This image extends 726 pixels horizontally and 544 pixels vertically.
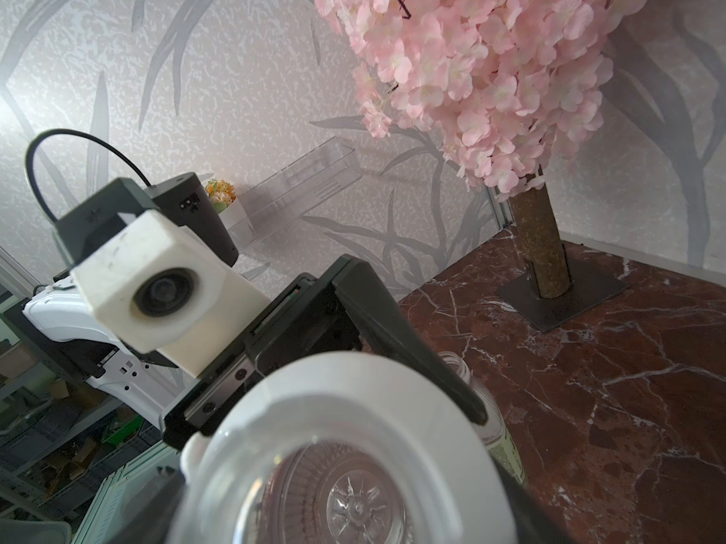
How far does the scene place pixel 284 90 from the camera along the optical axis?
636mm

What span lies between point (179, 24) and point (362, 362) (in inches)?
29.33

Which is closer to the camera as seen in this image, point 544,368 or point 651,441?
point 651,441

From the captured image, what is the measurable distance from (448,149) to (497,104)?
103mm

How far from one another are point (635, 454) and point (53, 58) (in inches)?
40.55

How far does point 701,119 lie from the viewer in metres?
0.415

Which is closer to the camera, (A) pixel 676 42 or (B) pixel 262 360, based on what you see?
(B) pixel 262 360

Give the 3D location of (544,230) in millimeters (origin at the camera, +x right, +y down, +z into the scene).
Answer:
(280, -59, 503)

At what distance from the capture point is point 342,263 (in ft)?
0.506

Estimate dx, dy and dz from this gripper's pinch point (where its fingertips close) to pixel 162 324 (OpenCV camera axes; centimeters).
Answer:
(-5.8, -3.5, 0.0)

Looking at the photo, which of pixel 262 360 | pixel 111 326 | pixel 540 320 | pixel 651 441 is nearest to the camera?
pixel 111 326

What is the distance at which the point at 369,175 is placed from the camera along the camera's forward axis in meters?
0.744

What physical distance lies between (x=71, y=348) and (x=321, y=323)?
42.8 centimetres

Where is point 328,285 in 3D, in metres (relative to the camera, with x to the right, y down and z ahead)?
(-0.018, 0.006, 0.149)

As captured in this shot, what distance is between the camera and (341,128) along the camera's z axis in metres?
0.692

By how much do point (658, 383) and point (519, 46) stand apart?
397mm

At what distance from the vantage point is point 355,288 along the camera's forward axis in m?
0.143

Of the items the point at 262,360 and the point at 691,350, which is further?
the point at 691,350

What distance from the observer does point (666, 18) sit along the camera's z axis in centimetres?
39.0

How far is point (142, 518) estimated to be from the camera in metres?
0.059

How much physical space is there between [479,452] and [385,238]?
74.9 centimetres

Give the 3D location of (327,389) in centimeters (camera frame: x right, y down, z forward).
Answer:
(-0.8, 2.5, 6.9)

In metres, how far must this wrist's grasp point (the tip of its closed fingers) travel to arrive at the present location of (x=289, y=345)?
0.060

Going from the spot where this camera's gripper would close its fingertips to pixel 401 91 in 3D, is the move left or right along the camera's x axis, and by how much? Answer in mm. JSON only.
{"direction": "right", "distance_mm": 48}

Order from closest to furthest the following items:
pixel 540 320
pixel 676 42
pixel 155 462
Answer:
pixel 676 42, pixel 540 320, pixel 155 462

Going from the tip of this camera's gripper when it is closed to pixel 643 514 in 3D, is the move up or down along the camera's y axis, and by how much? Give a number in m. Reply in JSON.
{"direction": "down", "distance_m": 0.169}

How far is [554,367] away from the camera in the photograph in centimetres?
47.4
